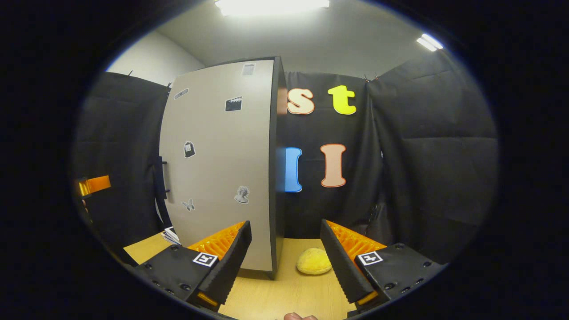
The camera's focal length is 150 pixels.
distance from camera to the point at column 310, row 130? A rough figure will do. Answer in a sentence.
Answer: Relative to the camera, the point at column 310, row 130 sits at a depth of 90 centimetres.
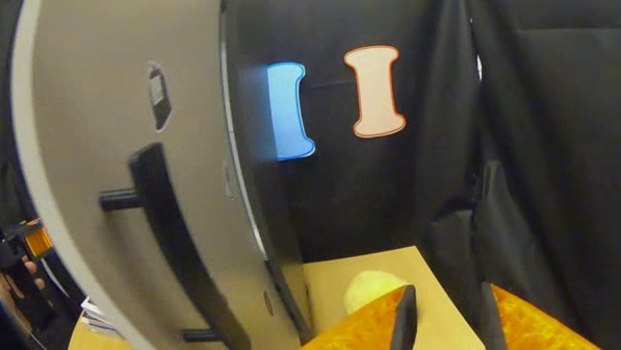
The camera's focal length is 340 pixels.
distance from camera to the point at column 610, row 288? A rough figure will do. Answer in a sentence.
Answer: Relative to the camera, the point at column 610, row 288 sits at a depth of 52 centimetres.
